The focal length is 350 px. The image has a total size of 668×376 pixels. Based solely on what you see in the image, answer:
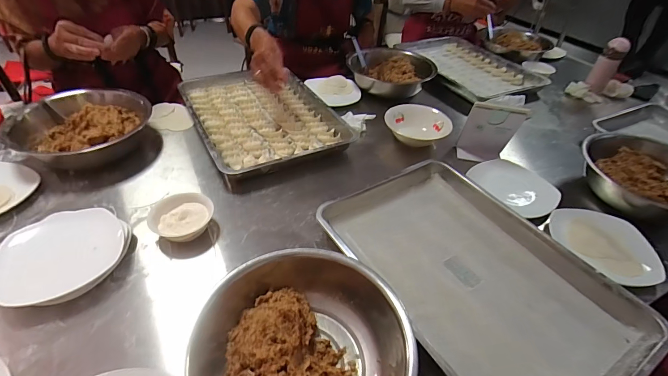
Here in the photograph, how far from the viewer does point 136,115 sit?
843mm

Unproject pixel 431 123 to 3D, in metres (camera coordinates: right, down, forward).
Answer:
(0.257, -0.171, 0.917)

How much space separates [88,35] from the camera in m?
0.815

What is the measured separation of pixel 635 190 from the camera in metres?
0.712

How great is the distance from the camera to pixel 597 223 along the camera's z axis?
68.4 cm

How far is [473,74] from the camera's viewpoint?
4.051ft

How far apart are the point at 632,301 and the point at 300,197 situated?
1.925 feet

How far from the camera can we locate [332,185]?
77.7cm

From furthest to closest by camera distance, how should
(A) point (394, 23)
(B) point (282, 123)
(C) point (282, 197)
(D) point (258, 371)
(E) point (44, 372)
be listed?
(A) point (394, 23), (B) point (282, 123), (C) point (282, 197), (E) point (44, 372), (D) point (258, 371)

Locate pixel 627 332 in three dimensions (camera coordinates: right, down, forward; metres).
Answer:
(0.453, 0.224, 0.536)

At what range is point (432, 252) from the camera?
0.650 m

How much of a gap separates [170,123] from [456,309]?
31.54 inches

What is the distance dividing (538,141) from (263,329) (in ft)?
3.108

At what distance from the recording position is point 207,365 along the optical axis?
0.426 meters

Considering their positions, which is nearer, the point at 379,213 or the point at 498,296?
the point at 498,296

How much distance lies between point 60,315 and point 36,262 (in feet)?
0.322

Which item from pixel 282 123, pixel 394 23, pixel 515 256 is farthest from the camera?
pixel 394 23

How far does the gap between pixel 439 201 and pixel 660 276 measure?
391 mm

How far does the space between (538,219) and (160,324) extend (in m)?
0.736

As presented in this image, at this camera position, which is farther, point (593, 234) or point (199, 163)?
point (199, 163)

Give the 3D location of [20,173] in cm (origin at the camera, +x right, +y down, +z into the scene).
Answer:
(-62.1, -3.0, 68.7)

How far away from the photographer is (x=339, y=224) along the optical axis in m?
0.659

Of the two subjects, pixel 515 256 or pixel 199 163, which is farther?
pixel 199 163
